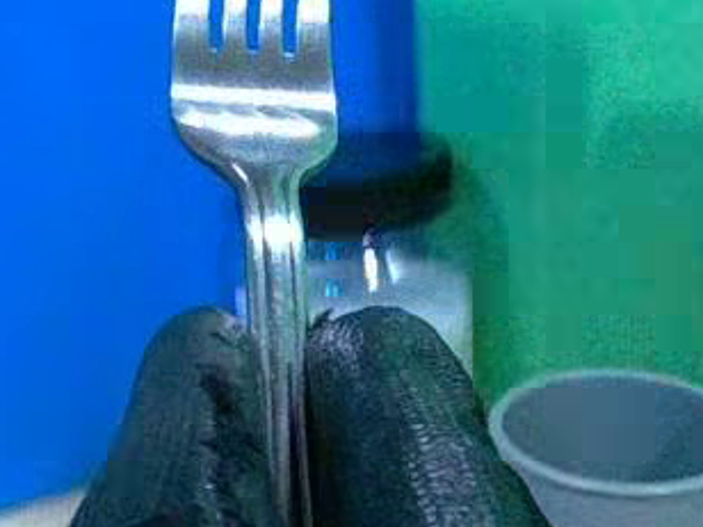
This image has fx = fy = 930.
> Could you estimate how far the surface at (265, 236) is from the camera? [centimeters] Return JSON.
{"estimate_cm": 10.4}
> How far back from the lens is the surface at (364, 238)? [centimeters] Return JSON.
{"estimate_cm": 38.1}
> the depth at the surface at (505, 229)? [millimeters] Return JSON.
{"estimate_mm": 423}
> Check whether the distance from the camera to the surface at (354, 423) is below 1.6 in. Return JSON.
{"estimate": false}
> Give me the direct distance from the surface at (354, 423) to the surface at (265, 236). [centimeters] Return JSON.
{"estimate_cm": 3.5}
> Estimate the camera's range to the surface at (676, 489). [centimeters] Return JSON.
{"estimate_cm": 29.8}
